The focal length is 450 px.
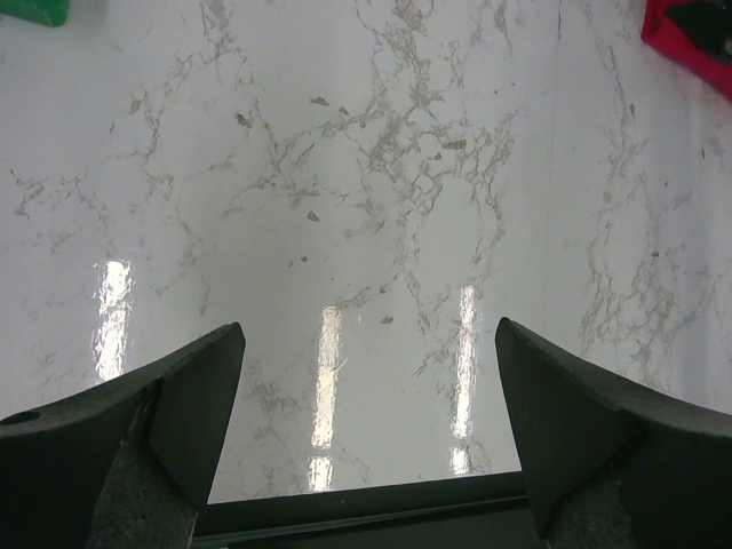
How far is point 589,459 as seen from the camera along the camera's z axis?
84 millimetres

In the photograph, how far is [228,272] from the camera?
32.6 cm

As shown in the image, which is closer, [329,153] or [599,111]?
[329,153]

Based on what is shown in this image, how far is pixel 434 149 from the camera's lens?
1.285ft

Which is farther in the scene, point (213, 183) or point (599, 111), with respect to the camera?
point (599, 111)

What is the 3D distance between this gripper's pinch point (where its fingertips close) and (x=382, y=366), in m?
0.231

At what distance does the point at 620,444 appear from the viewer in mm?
74

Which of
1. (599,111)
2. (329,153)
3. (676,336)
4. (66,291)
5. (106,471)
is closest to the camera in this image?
(106,471)

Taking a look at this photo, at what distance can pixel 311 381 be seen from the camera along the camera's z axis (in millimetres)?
350

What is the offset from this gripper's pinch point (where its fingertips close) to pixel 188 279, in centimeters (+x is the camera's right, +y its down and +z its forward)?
(-12.8, -1.6, 16.6)

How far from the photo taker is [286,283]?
342mm

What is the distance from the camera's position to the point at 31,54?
28.0 centimetres

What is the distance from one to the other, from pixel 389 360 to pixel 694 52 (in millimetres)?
483

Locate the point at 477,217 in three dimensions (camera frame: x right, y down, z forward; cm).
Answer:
(9.6, -5.4, 41.0)

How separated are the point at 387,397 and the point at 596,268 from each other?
0.868 feet

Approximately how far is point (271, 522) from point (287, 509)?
0.014 metres

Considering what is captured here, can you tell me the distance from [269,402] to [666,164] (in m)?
0.503

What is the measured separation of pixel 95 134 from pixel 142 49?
0.067m

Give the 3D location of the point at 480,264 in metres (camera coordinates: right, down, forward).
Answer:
(0.099, -0.011, 0.411)

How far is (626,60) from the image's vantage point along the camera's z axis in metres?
0.486

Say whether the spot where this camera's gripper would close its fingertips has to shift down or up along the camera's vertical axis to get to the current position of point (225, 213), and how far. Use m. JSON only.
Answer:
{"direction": "up", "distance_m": 0.064}

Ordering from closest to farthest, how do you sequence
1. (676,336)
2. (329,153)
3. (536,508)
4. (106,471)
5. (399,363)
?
1. (106,471)
2. (536,508)
3. (329,153)
4. (399,363)
5. (676,336)

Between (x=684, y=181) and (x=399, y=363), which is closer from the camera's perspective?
(x=399, y=363)

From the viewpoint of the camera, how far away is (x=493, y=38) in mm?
417

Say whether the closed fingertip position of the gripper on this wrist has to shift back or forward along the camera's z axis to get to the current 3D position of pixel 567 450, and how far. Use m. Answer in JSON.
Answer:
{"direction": "back", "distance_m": 0.055}

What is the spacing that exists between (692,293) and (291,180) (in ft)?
1.607

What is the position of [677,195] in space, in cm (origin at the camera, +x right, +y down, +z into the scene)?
(35.6, -9.5, 51.7)
